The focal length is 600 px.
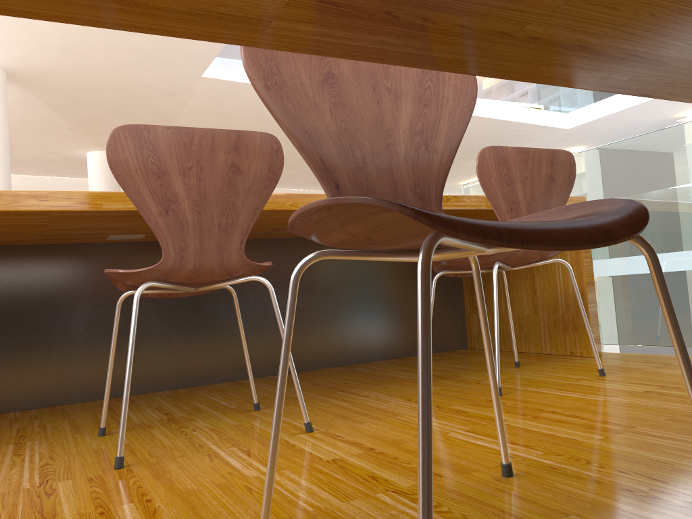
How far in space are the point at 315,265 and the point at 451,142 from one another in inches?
65.3

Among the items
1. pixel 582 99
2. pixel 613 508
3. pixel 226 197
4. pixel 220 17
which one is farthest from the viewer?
pixel 582 99

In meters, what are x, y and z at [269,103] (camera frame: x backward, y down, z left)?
(-0.79, -0.21, 0.10)

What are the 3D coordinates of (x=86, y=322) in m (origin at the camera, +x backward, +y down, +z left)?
(-2.11, 0.22, 0.91)

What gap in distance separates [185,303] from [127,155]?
1.11 metres

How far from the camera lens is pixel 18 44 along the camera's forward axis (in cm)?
530

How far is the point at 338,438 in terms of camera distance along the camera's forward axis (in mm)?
1285

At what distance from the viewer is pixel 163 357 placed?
2.22m

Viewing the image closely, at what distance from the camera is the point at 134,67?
19.6ft

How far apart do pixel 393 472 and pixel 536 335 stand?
1.62 meters

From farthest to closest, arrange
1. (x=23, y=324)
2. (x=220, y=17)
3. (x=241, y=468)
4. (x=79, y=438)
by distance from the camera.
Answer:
(x=23, y=324) → (x=79, y=438) → (x=241, y=468) → (x=220, y=17)

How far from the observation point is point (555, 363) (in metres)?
2.16

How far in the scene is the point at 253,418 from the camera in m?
1.57

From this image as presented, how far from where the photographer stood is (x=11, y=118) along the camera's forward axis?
276 inches

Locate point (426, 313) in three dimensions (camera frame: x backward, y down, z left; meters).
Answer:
(-0.50, 0.05, -0.07)

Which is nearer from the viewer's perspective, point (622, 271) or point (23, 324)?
point (23, 324)

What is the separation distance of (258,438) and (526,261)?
3.19ft

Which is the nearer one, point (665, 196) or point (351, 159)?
point (351, 159)

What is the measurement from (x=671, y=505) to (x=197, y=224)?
3.28 ft

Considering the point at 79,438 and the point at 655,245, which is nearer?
the point at 79,438

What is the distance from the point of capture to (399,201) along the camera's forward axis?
85cm

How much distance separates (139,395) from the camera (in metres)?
2.14

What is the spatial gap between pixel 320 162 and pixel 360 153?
7cm
